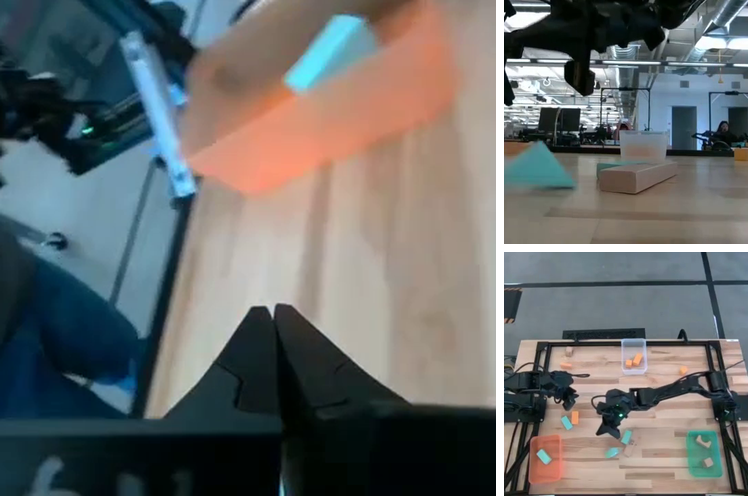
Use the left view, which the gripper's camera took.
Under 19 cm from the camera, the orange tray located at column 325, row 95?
no
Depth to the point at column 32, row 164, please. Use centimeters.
405.6 cm
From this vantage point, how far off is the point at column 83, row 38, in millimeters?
1963 mm
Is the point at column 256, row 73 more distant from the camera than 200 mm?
yes
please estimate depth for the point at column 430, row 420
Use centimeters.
3.7 cm
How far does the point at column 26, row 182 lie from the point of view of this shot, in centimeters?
400.4 cm
